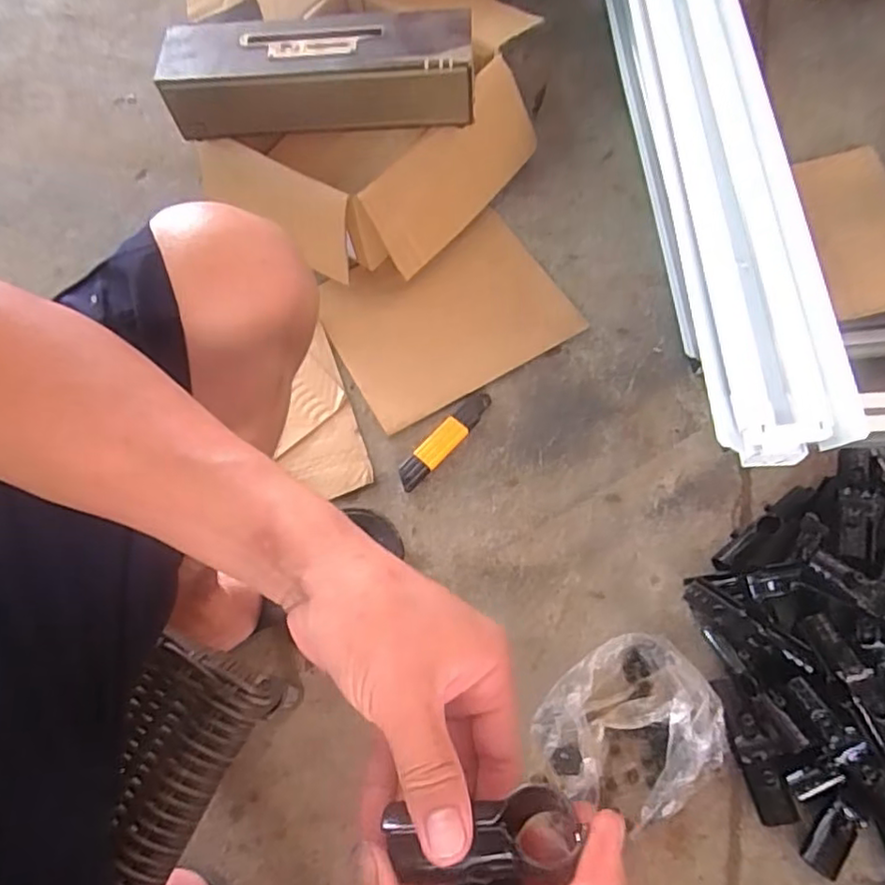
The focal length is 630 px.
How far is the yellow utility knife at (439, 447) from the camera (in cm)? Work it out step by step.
Edges: (489, 394), (401, 483)
Real span parallel to the image plane ≈ 15.1 cm
Apparent span = √((489 - 401)² + (483 - 394)²) = 125 px
Depth = focal length · real span / apparent span = 630 · 15.1 / 125 = 76.1 cm
